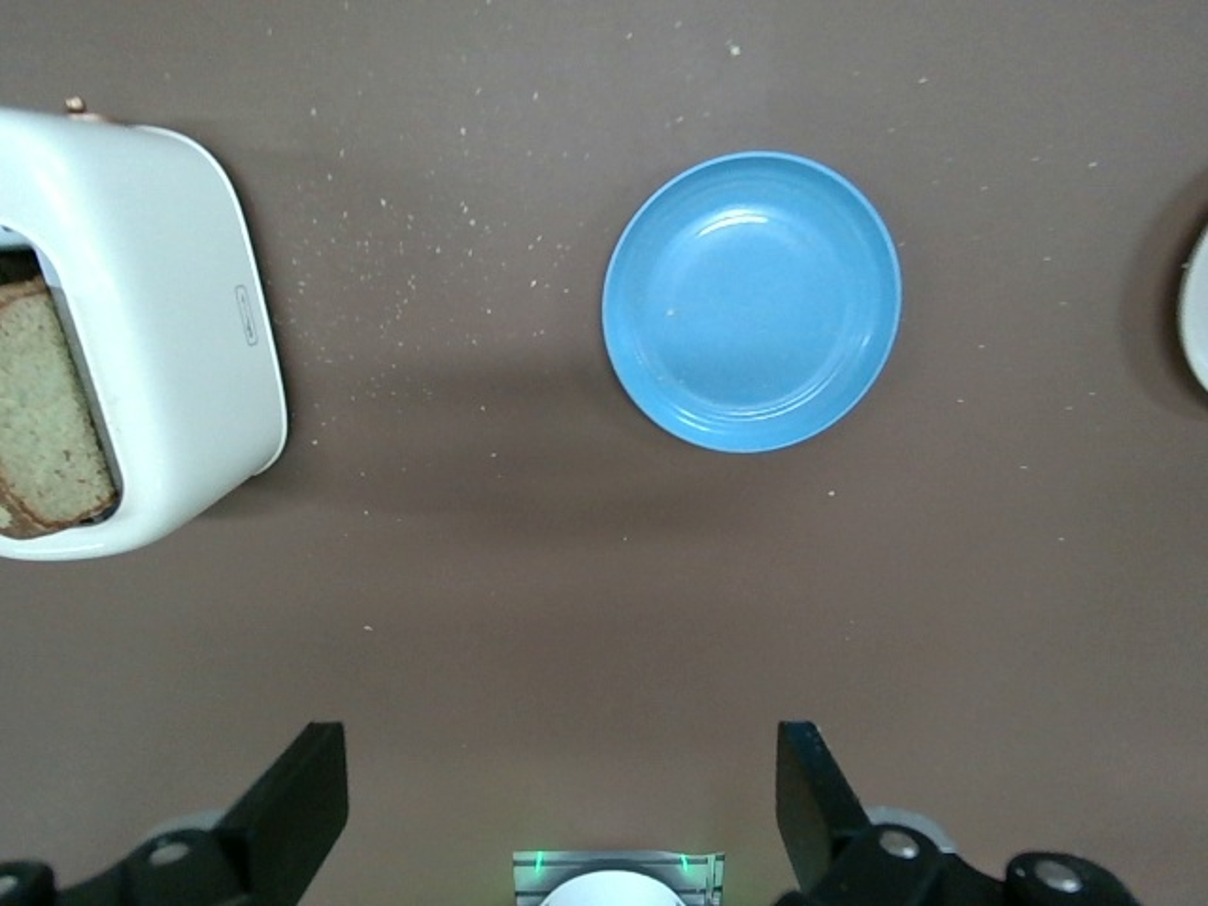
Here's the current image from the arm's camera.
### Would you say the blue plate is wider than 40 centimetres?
No.

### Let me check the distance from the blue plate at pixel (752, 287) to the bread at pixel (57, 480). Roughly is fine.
Roughly 41 centimetres.

